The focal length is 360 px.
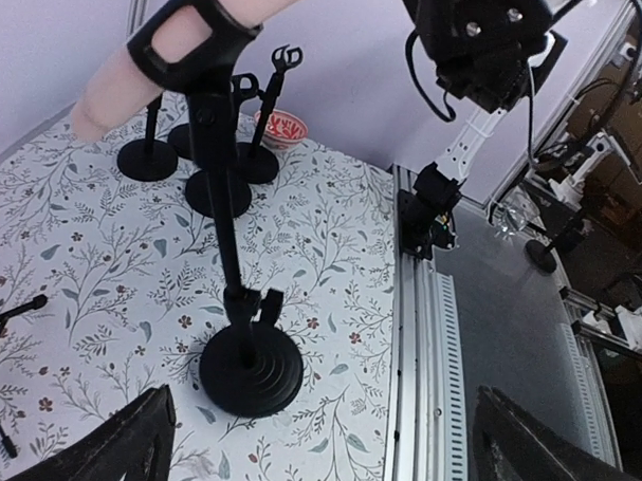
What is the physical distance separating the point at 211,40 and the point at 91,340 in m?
0.364

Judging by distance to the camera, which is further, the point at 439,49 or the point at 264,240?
the point at 264,240

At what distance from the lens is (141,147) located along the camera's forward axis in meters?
0.563

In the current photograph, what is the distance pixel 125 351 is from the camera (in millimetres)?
353

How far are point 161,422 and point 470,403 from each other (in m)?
0.504

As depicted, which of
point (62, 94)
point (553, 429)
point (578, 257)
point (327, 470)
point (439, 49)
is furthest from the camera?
point (578, 257)

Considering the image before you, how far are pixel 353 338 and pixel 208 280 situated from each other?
0.694ft

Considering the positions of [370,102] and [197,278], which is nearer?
[197,278]

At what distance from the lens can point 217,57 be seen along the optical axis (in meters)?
0.131

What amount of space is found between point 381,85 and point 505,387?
0.662 m

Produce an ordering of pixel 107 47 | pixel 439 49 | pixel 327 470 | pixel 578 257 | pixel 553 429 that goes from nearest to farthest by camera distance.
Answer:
pixel 439 49 < pixel 327 470 < pixel 553 429 < pixel 107 47 < pixel 578 257

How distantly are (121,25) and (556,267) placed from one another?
1275 mm

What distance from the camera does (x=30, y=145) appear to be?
484mm

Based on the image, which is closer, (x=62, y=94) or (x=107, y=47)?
(x=62, y=94)

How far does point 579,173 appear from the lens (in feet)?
3.898

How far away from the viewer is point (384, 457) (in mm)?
376

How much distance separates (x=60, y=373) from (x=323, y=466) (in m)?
0.305

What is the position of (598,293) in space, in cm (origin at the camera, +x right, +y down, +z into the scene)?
(238.7, 47.3, 246.0)

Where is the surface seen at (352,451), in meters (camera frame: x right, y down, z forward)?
(0.037, 0.246, 0.370)

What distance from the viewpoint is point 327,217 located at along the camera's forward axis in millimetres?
641

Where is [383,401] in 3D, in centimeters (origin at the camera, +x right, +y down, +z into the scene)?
(8.0, 20.8, 43.1)

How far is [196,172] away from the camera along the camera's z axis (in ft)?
1.877

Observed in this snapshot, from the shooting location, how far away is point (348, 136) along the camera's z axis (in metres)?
0.853
